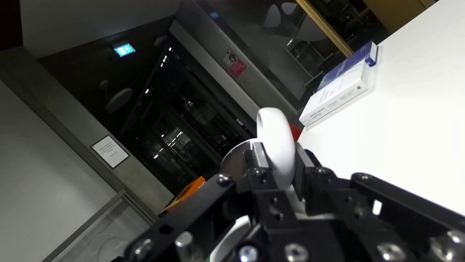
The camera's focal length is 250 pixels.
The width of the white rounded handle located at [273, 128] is 0.7 in.
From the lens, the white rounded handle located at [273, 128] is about 6.3 in away.
